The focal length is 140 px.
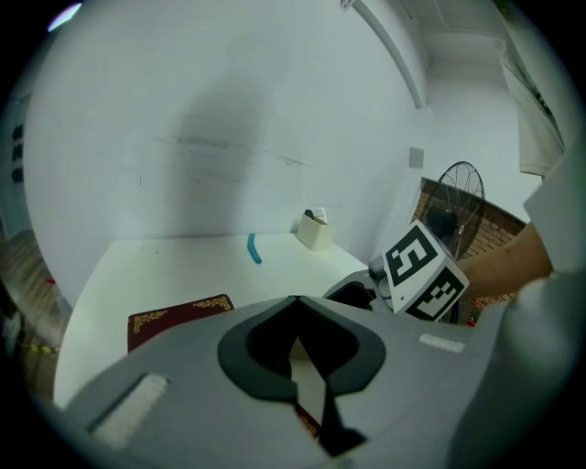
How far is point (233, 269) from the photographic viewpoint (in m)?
0.306

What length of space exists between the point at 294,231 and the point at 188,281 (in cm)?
42.8

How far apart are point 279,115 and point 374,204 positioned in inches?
34.10

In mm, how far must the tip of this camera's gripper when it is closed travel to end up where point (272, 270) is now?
245

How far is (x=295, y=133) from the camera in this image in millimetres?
404

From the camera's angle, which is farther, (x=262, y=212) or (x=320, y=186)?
(x=320, y=186)

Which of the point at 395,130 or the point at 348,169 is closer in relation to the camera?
the point at 348,169

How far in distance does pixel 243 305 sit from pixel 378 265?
9.14 inches

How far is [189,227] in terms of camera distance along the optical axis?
351 millimetres

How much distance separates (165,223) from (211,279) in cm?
23.2

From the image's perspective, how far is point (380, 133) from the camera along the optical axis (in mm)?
635

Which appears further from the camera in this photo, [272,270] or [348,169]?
[348,169]

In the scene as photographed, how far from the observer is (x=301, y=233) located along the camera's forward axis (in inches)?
20.53

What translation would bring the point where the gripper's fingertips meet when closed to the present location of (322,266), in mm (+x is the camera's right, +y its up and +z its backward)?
(82, -49, -309)

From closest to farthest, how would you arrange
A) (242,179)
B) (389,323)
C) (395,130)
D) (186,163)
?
(389,323)
(186,163)
(242,179)
(395,130)

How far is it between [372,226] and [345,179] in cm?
60.6

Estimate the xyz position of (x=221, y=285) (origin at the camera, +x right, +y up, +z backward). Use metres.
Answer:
(-0.149, -0.107, -0.255)

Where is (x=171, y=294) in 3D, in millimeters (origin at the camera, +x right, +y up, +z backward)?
(-224, -112, -192)

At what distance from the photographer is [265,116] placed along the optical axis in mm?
332

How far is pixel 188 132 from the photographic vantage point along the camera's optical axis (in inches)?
9.78

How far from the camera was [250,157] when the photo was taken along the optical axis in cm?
36.9

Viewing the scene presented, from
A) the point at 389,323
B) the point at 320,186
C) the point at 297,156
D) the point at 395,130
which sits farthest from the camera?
the point at 395,130

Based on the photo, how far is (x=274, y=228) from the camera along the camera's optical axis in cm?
52.7

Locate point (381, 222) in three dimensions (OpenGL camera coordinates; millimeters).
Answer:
(800, 103, -1139)

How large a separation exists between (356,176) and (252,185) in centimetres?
55.9

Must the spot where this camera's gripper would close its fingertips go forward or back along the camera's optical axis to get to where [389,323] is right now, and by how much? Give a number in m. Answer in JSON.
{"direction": "back", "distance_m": 0.055}

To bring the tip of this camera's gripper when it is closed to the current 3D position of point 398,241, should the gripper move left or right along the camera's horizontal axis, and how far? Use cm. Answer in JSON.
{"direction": "right", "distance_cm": 11.2}
